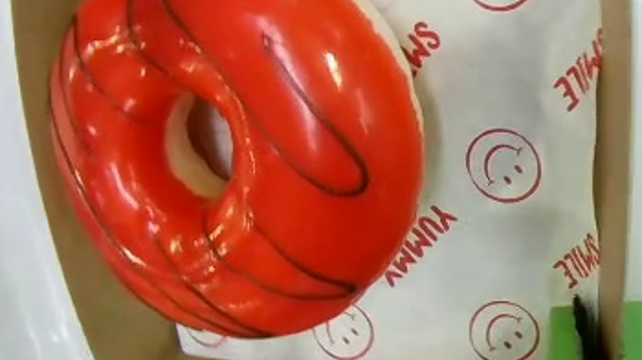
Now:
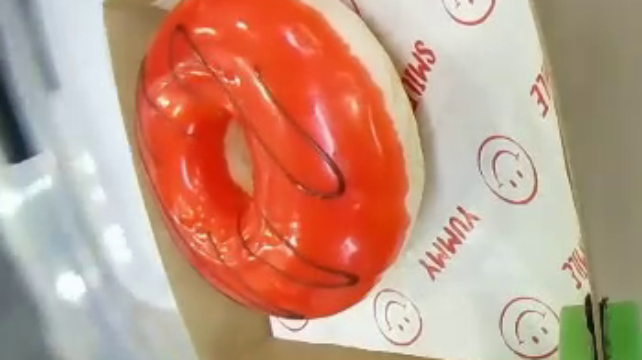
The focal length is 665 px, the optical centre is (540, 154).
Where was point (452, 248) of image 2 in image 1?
moved
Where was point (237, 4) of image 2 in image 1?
moved
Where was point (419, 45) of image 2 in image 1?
moved
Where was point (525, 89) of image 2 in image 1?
moved
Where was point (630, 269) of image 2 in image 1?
out of view
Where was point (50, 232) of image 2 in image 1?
out of view
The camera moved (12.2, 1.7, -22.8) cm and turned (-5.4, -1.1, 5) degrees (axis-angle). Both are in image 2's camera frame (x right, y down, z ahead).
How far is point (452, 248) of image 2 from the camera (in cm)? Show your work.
In image 1: it moved, so can't triangulate
Depth: about 17.2 cm
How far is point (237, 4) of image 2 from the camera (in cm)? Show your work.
In image 1: it moved, so can't triangulate
Depth: about 13.2 cm
